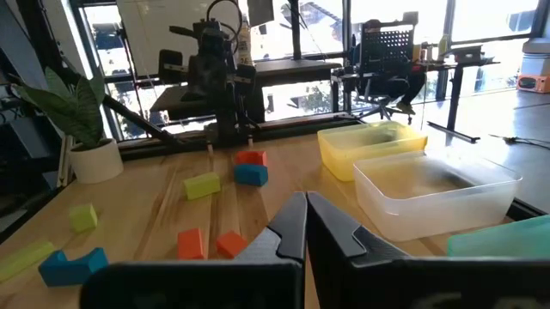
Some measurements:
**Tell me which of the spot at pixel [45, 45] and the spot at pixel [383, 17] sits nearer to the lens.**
The spot at pixel [45, 45].

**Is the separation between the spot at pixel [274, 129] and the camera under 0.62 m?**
No.

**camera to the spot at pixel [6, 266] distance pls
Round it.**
Approx. 0.4 m.

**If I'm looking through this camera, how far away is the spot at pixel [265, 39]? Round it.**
Approx. 2.8 m.

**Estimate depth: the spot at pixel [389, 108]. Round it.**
Approx. 2.9 m.

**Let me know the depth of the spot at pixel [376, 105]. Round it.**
Approx. 2.9 m.

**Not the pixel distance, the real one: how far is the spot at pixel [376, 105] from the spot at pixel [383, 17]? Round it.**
Approx. 0.8 m.

